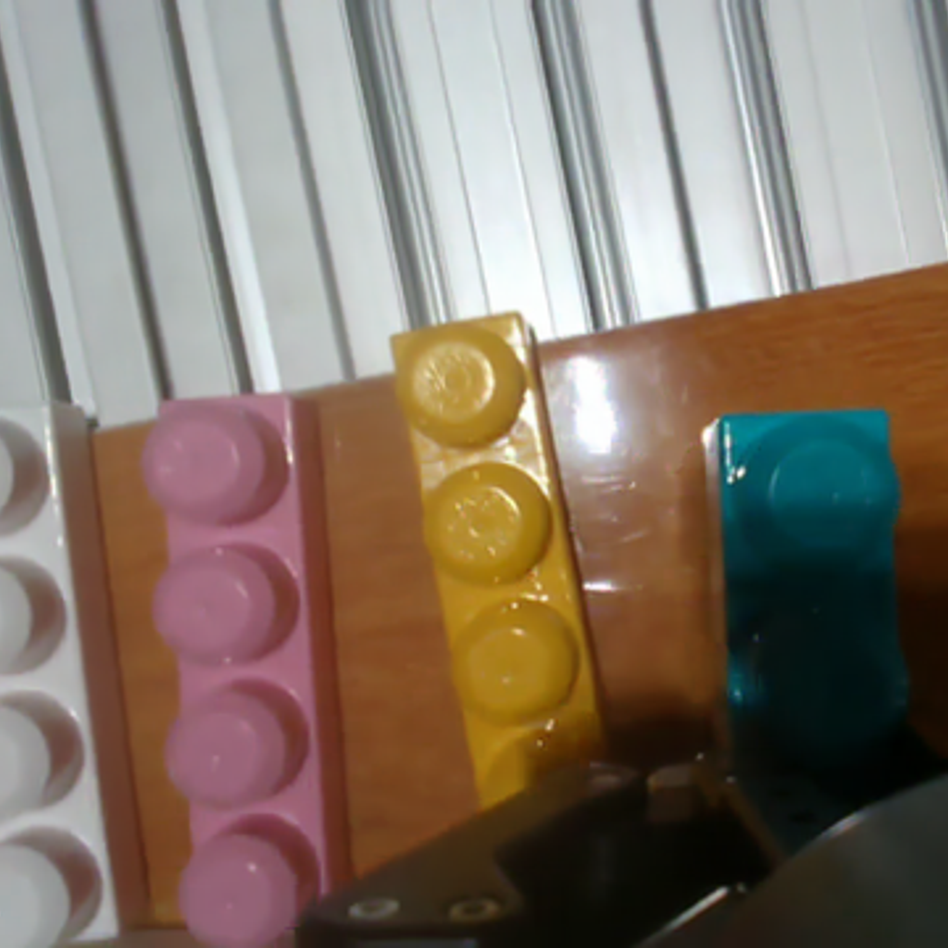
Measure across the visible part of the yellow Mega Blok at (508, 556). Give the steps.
Physical span ≈ 3.3 cm
Edge pixels: (436, 571), (571, 544)
Span in the image = √((571 − 436)² + (571 − 544)²) = 138 px
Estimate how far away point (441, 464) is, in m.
0.271
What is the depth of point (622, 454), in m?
0.294
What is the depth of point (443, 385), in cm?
25.8
